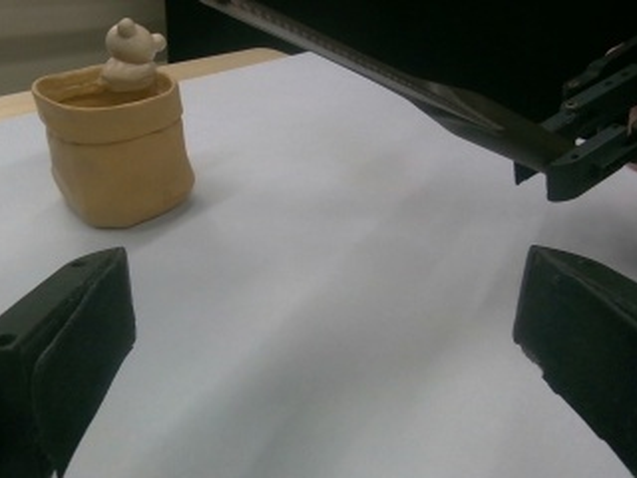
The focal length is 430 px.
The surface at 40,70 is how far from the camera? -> 130.9cm
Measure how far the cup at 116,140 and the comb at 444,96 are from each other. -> 16.0cm
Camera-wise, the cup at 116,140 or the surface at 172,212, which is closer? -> The cup at 116,140
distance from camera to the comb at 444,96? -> 17.4cm
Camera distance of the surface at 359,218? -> 30.6cm
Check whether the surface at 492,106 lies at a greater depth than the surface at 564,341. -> Yes
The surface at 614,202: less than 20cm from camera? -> No
